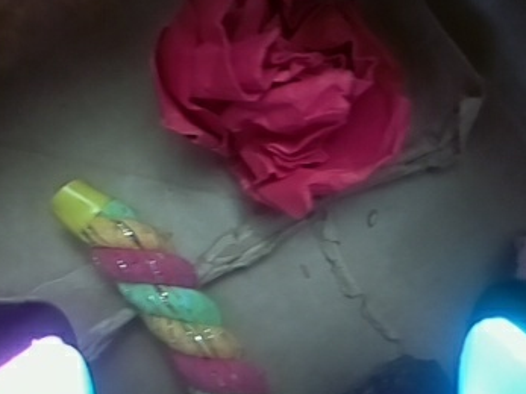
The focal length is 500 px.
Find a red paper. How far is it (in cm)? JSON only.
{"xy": [276, 78], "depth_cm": 10.6}
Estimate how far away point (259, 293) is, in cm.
14.5
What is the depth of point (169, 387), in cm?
14.4
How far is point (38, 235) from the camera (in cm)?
14.9
